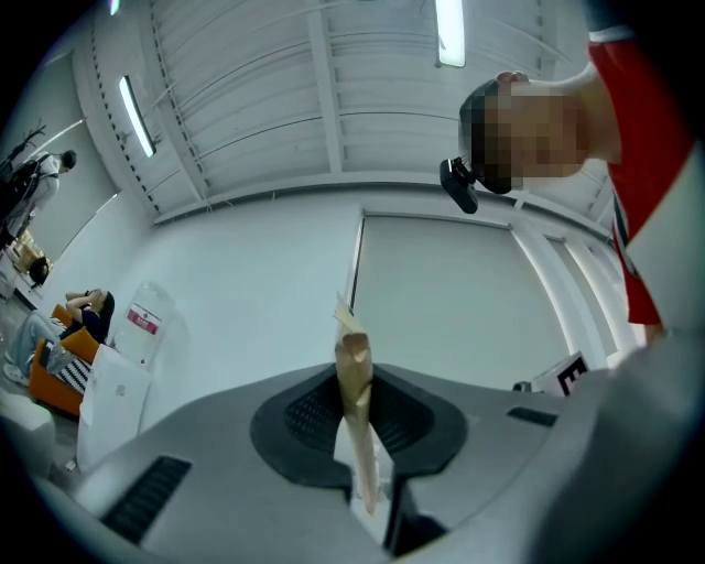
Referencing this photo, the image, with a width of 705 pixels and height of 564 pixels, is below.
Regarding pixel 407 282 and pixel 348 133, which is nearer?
pixel 407 282

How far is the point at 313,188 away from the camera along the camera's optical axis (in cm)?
167.4

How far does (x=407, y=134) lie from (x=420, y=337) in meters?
1.661

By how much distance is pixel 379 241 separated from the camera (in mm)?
1273

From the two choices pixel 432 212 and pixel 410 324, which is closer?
pixel 410 324

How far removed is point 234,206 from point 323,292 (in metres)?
1.906

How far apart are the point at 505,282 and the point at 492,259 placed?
0.234 m

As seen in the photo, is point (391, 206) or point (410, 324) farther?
point (391, 206)

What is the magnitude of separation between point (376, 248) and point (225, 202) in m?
2.071

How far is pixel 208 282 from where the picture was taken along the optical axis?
0.932 metres

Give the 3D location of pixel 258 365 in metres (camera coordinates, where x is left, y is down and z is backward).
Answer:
(0.397, 0.350, -0.600)

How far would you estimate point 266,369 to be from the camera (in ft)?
1.931

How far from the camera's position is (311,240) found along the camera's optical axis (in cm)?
107.9

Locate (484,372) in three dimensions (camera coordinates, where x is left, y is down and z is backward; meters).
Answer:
(-0.656, 0.457, -0.644)

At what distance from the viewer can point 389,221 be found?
1434mm

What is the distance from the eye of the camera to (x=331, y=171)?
1370 millimetres

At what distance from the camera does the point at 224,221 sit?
1485 millimetres
